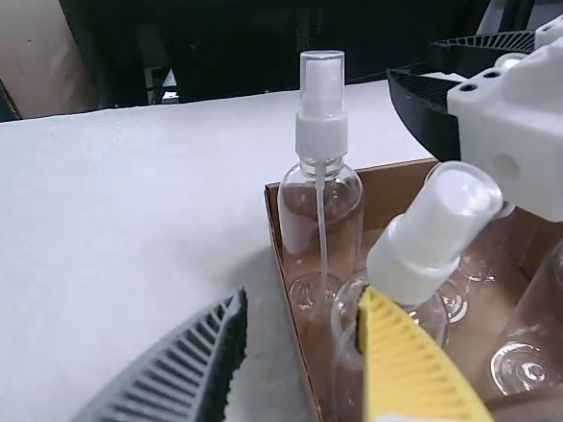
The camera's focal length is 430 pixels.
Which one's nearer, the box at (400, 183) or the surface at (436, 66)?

The surface at (436, 66)

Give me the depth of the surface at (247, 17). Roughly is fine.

23 inches

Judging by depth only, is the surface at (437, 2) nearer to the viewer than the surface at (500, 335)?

No

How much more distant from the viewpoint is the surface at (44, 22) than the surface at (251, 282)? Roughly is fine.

35 inches

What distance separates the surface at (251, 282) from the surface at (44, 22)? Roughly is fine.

48 inches

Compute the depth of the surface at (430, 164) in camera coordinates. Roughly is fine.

11 inches

